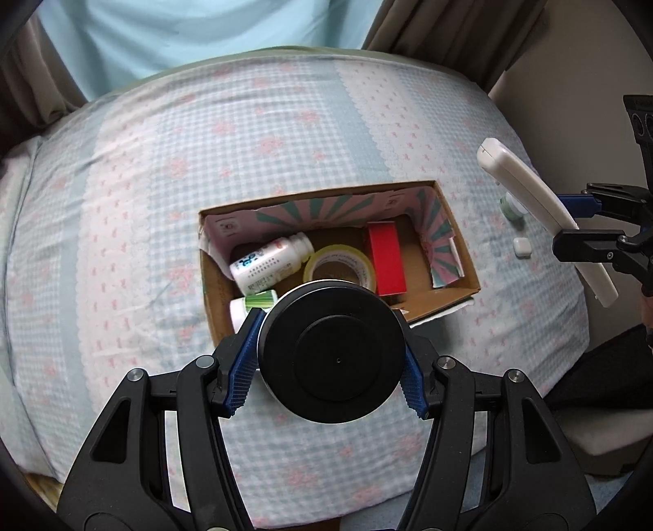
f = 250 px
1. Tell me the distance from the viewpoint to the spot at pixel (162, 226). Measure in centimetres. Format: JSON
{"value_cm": 30}
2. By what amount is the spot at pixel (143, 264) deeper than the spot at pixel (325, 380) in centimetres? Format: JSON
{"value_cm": 19}
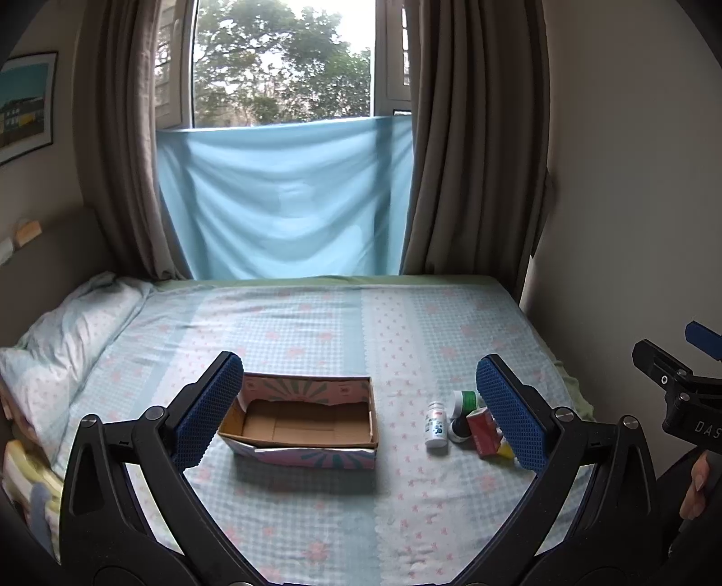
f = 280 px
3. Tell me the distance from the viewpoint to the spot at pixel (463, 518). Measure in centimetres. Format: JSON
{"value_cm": 25}
